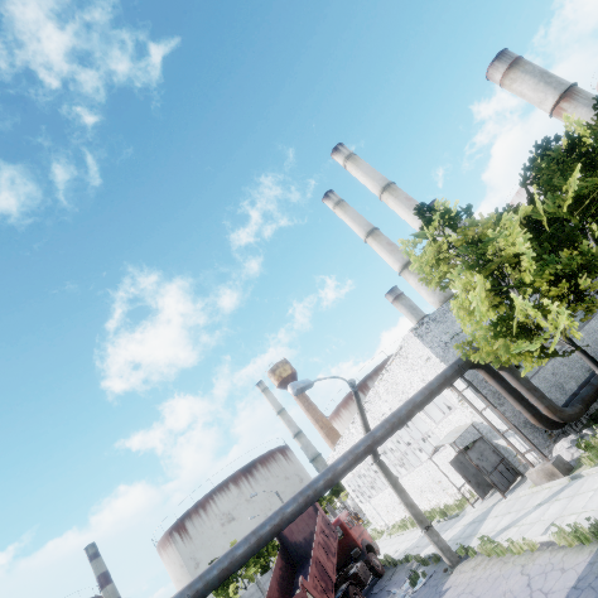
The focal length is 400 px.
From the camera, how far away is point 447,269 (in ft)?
49.3

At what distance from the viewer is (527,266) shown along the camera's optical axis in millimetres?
13004

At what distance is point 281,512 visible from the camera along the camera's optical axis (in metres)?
12.9

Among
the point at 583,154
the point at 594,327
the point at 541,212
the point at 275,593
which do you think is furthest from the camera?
the point at 594,327

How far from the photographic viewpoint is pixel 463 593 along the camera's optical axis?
41.4ft

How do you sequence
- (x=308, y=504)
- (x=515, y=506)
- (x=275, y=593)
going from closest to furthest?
(x=308, y=504) < (x=515, y=506) < (x=275, y=593)

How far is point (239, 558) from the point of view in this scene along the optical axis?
12048mm

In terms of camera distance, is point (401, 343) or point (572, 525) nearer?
point (572, 525)

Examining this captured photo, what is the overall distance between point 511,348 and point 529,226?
6014 millimetres

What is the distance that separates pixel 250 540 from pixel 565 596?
26.7ft

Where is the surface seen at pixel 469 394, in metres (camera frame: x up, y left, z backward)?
(-4.38, -7.84, -18.60)

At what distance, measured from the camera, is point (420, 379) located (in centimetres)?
2117

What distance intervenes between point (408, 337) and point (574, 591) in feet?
41.1

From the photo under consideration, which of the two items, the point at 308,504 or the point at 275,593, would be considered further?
the point at 275,593

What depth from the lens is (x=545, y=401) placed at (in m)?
16.1

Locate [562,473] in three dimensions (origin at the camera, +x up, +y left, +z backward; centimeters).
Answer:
(-619, -931, -1436)

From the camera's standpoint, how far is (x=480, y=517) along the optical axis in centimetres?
1802

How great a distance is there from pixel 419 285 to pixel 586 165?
2983 cm

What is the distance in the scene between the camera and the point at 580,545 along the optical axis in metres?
9.87

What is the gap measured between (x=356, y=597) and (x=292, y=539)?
485cm

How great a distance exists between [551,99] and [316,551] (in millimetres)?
80383

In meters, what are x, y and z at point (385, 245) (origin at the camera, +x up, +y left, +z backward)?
(6.44, -10.38, -48.70)

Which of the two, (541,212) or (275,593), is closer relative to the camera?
(541,212)
